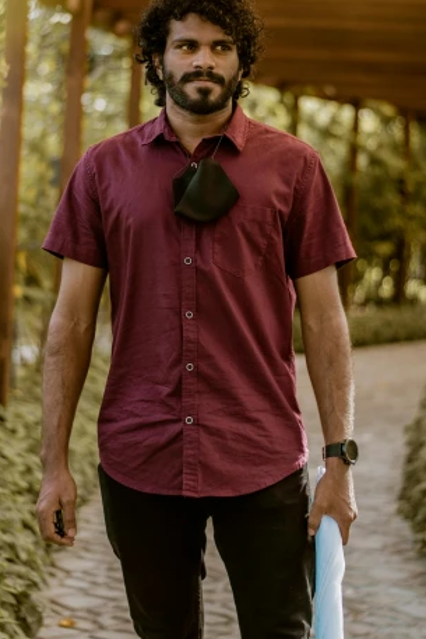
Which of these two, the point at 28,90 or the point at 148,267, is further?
the point at 28,90

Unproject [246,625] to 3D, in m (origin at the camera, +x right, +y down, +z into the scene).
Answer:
(0.07, 0.61, 2.46)

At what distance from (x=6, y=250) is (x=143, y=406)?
3948mm

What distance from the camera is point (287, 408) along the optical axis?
2517 millimetres

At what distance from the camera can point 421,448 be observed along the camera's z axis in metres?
7.16

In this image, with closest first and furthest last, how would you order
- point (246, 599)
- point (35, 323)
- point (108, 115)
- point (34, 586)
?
point (246, 599) → point (34, 586) → point (35, 323) → point (108, 115)

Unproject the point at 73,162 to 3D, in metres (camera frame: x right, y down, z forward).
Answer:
(-0.92, -1.03, 7.93)

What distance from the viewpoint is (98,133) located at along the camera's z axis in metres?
10.8

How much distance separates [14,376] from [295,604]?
16.7 feet

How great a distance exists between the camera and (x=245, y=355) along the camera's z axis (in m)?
2.47

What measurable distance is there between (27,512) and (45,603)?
553mm

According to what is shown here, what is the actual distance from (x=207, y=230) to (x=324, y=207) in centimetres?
27

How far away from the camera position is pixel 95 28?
957 cm

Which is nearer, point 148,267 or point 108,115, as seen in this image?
point 148,267

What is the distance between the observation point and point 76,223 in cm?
258

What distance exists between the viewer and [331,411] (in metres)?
2.53

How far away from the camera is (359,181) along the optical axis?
16903 millimetres

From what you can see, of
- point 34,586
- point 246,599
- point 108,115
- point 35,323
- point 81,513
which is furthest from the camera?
point 108,115

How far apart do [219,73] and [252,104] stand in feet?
40.7

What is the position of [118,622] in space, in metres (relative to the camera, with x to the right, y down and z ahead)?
(-0.36, 1.13, 4.58)

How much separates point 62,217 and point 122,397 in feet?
1.34

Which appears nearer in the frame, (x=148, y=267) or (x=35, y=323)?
(x=148, y=267)

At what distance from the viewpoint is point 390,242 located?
1732cm
